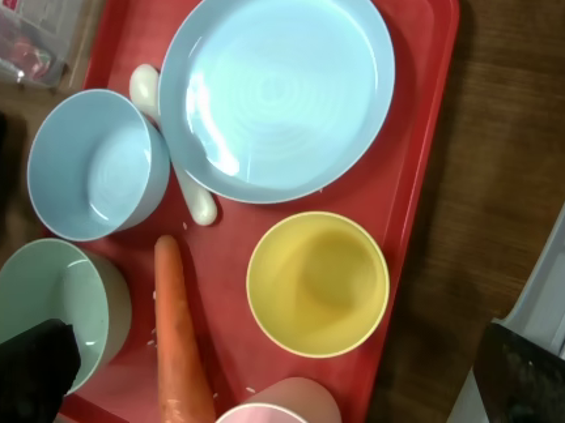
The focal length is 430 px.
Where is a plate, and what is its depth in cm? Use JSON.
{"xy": [276, 77], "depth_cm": 33.2}
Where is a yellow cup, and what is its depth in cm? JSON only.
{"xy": [318, 283], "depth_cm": 28.8}
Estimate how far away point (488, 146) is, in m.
0.286
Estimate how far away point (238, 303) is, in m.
0.321
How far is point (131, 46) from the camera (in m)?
0.385
